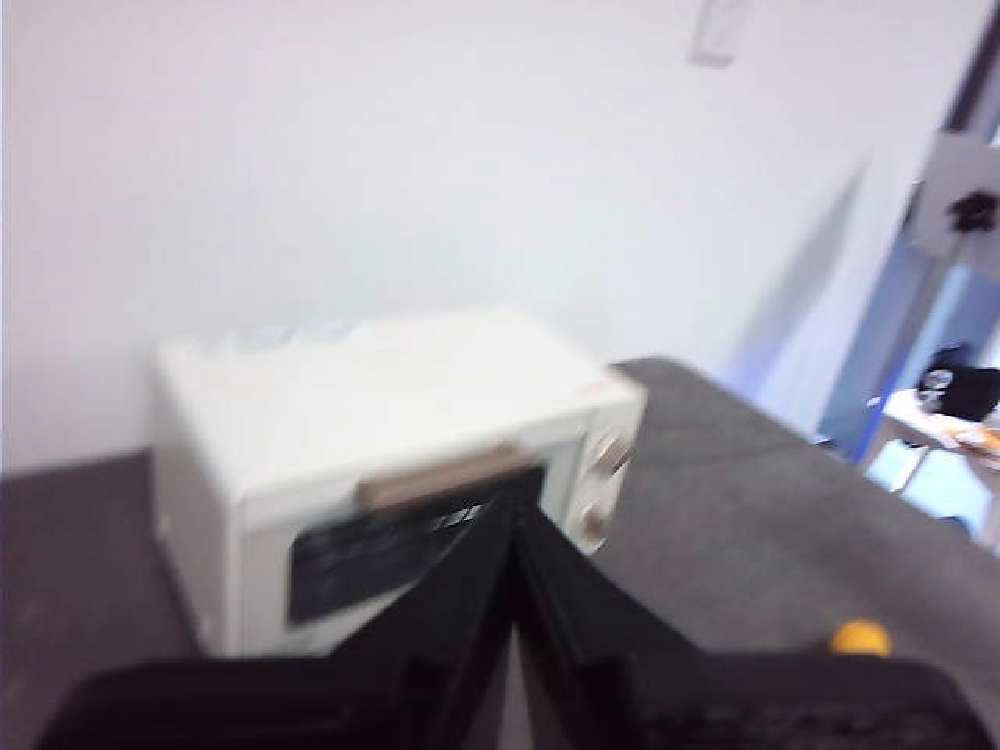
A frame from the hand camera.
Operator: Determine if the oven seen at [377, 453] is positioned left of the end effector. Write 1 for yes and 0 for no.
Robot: 1
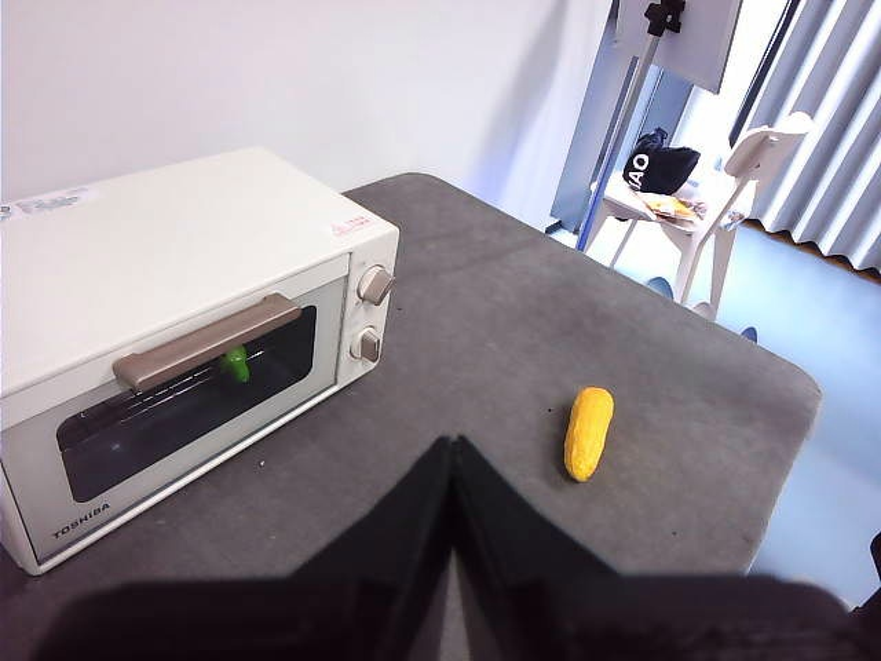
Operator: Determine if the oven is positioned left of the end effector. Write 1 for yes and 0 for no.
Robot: 1
